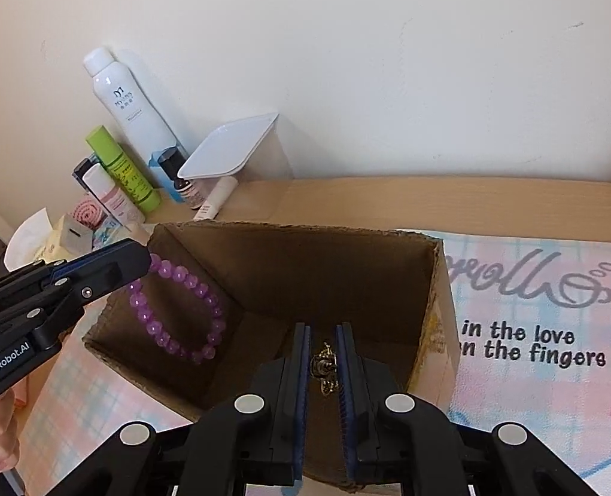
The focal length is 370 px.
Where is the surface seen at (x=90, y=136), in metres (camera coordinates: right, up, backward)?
(-0.284, 0.145, -0.408)

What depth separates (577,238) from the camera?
212 mm

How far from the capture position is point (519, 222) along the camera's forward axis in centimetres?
24.5

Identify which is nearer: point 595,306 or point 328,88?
point 595,306

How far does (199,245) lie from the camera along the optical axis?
21.7cm

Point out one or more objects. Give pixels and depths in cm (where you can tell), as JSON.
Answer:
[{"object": "purple bead bracelet", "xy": [185, 309]}, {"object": "open cardboard box", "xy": [431, 285], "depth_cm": 11.6}]

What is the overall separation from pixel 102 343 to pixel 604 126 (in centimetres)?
38.3

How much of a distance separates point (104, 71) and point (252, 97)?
0.609 ft

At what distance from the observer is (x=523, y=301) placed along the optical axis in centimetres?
20.5

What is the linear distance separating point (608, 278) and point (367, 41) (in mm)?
249

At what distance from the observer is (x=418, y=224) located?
28.5 centimetres

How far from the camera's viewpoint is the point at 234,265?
219 millimetres

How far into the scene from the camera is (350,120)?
321 mm

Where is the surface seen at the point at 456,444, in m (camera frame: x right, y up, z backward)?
(0.030, -0.039, -0.061)

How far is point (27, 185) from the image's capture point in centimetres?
82.8

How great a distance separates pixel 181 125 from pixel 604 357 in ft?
1.525

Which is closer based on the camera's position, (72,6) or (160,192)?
(72,6)

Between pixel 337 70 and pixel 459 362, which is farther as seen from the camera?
pixel 337 70
